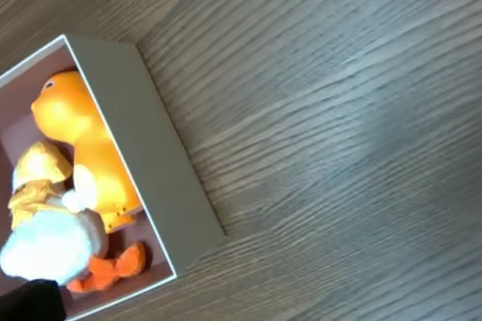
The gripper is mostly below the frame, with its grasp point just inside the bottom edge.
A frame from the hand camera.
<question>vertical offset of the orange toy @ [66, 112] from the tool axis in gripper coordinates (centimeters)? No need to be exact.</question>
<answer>You'd move 6cm down.</answer>
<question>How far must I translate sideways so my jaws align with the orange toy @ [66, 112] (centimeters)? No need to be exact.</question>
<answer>Just about 17cm left.</answer>
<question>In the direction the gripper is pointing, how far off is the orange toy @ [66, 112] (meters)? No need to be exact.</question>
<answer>0.26m in the pointing direction.</answer>
